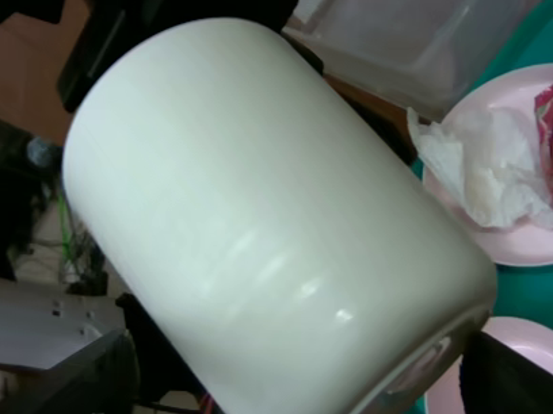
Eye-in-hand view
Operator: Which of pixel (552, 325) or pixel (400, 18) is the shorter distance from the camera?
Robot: pixel (552, 325)
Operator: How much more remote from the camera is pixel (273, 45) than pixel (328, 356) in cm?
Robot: 3.2
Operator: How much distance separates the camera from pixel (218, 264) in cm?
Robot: 8.6
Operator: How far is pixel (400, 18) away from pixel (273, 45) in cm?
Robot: 50.7
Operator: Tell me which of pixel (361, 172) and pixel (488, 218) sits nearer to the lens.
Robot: pixel (361, 172)
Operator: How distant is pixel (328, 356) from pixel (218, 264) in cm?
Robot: 2.7
